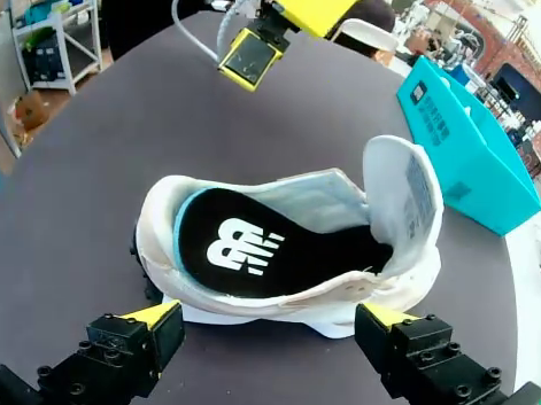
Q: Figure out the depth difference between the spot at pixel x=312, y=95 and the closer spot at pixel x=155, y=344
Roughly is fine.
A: Approx. 0.34 meters.
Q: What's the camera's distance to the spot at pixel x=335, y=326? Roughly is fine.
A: Approx. 0.18 meters.
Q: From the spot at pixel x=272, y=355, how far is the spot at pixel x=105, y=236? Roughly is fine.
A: Approx. 0.20 meters.
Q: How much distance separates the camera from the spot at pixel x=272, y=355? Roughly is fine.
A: Approx. 0.18 meters.
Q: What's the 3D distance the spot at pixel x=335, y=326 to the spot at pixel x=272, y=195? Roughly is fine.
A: Approx. 0.13 meters.
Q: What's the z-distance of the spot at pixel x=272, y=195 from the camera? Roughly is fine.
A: Approx. 0.17 meters.
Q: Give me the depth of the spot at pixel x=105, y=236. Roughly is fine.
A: Approx. 0.20 meters.
